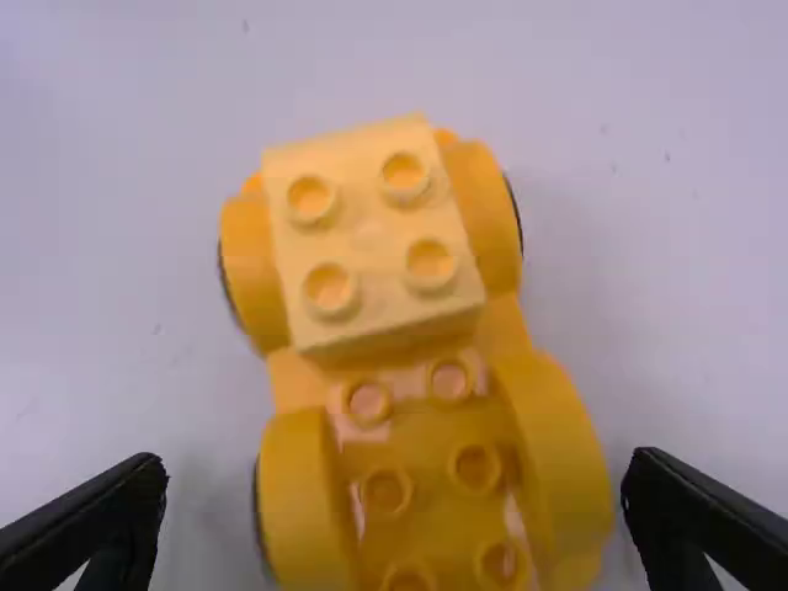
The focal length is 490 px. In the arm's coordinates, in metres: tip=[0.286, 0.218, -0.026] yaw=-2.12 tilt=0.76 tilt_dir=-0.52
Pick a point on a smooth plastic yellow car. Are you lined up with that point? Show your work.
Smooth plastic yellow car: at (443, 425)
Where the gripper would land, going straight down: (398, 478)
Gap right in the picture ~ 0.009 m
Gap up in the picture ~ 0.009 m
Picture right, in the arm's axes = (cos(yaw), sin(yaw)) = (cos(-2.12), sin(-2.12)) = (-0.522, -0.853)
Picture up, in the arm's axes = (-sin(yaw), cos(yaw)) = (0.853, -0.522)
Move = gap right * picture right + gap up * picture up = 0.009 * (-0.522, -0.853) + 0.009 * (0.853, -0.522) = (0.003, -0.012) m
Goal = tip + move = (0.286, 0.218) + (0.003, -0.012) = (0.289, 0.206) m
Distance to move = sqrt(0.003**2 + (-0.012)**2) = 0.012 m
Lined up (within 0.02 m)? 0.012 < 0.02, so yes
